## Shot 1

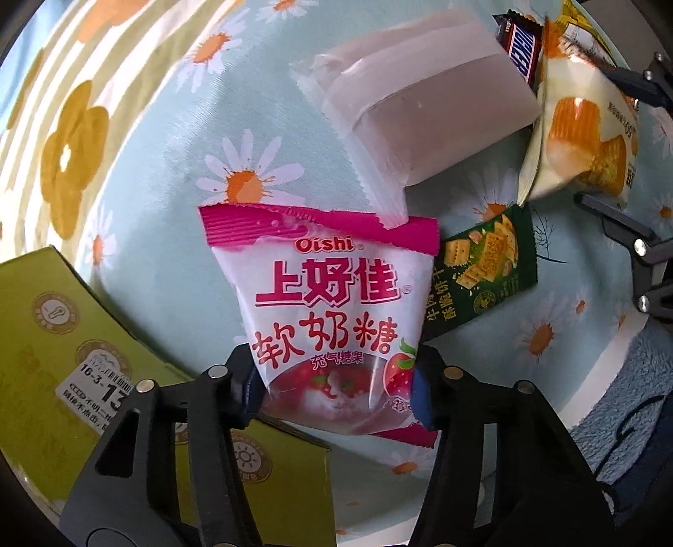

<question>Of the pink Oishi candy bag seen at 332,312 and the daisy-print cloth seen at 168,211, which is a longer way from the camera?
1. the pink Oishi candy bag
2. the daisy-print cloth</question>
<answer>2</answer>
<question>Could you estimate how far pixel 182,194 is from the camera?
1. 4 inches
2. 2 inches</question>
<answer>1</answer>
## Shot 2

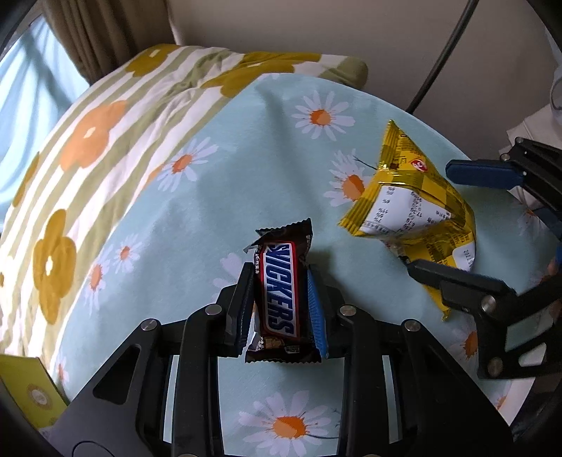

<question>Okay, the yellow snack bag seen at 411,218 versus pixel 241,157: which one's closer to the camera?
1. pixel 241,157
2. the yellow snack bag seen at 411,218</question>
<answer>2</answer>
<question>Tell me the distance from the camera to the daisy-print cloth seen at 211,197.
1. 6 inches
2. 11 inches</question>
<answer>1</answer>
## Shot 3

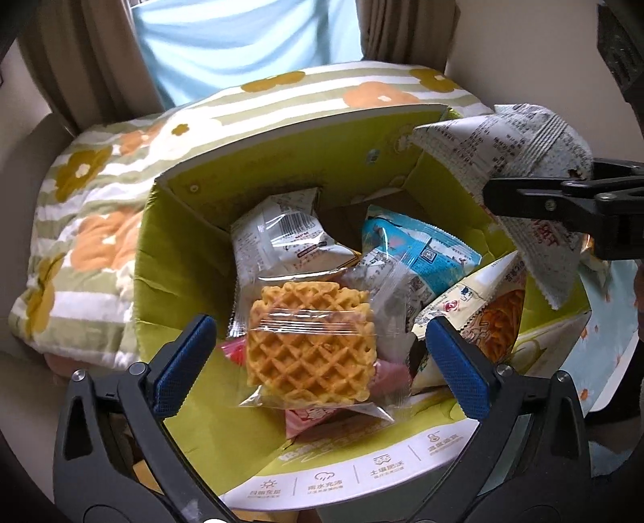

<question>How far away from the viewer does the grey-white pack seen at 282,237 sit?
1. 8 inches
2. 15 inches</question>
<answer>1</answer>
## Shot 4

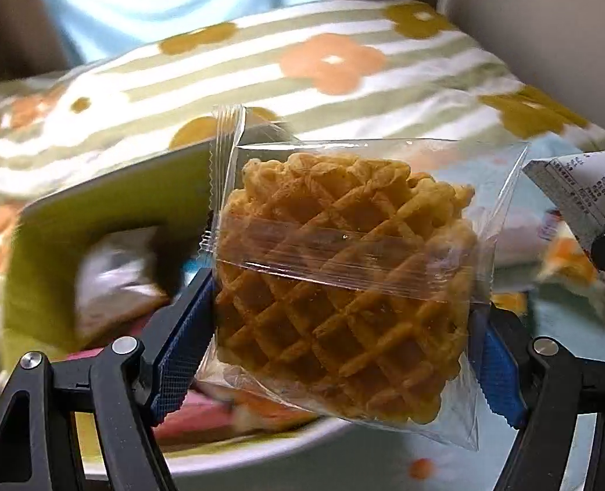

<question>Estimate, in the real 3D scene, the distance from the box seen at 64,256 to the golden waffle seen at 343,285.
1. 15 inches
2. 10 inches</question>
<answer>1</answer>
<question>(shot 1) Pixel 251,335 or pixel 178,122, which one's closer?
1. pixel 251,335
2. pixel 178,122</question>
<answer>1</answer>
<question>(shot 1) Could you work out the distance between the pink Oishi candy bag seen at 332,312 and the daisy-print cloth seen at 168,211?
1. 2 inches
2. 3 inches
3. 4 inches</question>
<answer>3</answer>
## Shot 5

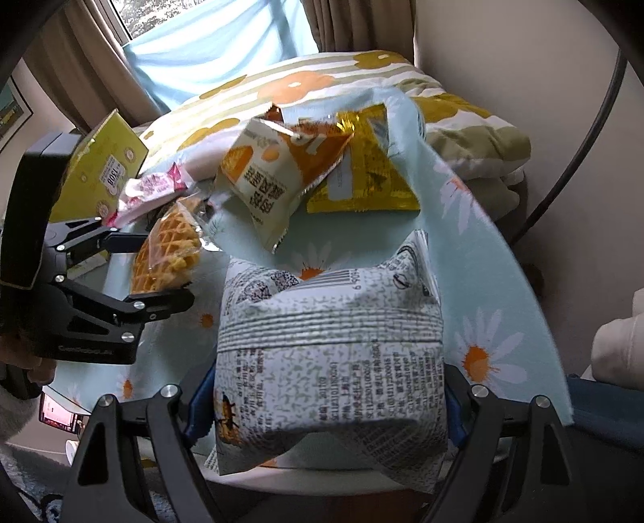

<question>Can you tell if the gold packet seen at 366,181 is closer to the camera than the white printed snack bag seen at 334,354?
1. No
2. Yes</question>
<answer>1</answer>
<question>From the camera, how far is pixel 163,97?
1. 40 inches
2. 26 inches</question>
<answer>1</answer>
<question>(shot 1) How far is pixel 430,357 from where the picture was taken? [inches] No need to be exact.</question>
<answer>3 inches</answer>
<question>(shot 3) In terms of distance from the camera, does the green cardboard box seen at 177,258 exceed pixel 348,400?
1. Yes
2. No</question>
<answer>1</answer>
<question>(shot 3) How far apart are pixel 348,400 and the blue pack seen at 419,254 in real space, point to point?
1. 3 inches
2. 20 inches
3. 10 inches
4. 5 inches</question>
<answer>4</answer>
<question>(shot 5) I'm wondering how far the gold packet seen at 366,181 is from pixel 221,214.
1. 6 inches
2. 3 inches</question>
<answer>1</answer>
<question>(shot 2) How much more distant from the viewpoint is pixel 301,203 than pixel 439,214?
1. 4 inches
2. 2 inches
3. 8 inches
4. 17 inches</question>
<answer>2</answer>
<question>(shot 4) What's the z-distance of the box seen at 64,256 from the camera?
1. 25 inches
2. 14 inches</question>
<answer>2</answer>
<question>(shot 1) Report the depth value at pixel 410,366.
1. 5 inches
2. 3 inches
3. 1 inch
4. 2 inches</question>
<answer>2</answer>
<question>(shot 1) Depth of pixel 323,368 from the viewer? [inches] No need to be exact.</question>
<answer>3 inches</answer>
